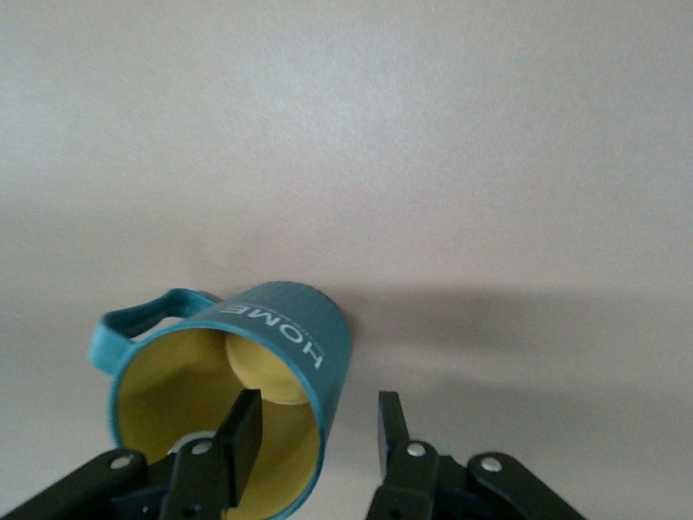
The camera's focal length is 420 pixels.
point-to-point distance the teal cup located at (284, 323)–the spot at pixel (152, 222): 12.5 cm
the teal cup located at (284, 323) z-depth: 16.6 cm
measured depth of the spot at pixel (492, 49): 20.4 cm
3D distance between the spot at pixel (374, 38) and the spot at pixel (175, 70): 10.9 cm
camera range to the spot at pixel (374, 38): 21.1 cm
